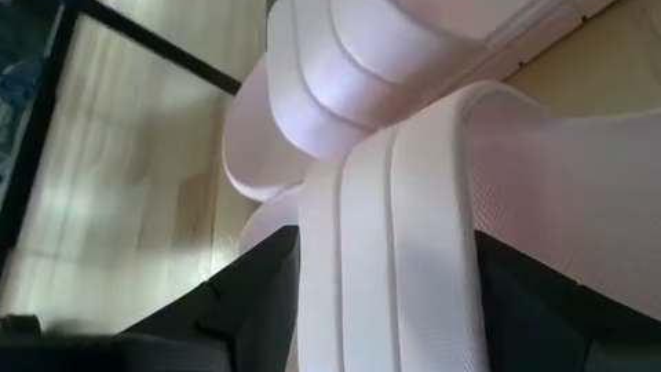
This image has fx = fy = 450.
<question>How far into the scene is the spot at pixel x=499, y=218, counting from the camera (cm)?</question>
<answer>Somewhere near 12.6 centimeters.</answer>
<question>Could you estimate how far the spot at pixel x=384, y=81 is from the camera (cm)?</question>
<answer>Maybe 14.8 centimeters.</answer>
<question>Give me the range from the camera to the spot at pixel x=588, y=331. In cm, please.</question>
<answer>The spot at pixel x=588, y=331 sits about 6.0 centimeters away.</answer>
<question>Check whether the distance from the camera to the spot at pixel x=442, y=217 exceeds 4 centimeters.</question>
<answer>yep</answer>
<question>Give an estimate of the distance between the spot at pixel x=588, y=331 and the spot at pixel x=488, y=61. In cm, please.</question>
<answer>Around 11.9 centimeters.</answer>
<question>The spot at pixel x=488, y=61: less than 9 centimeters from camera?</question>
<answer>nope</answer>
